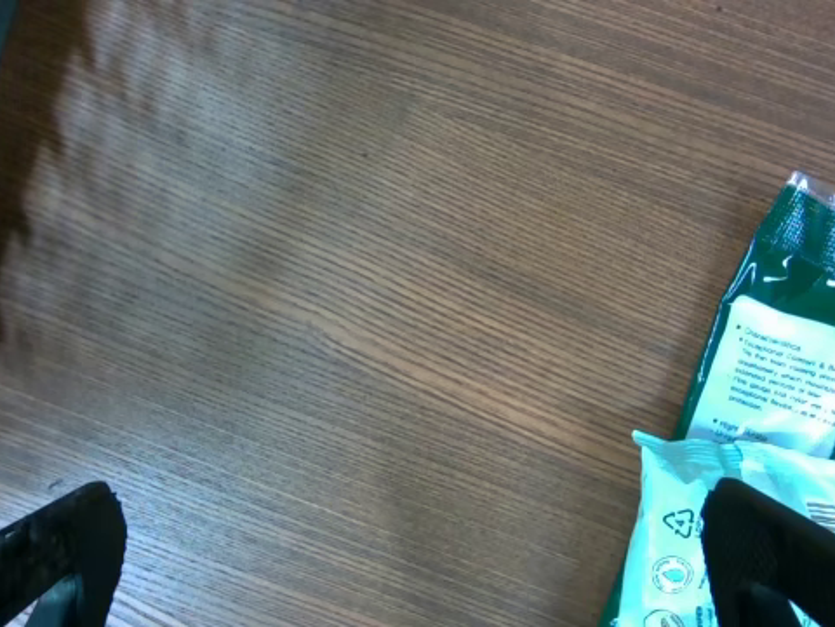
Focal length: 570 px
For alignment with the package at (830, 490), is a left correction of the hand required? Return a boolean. False
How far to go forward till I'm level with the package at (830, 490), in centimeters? 7.0 cm.
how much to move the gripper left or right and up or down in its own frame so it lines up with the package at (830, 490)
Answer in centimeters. 13.7 cm right, 6.1 cm down.
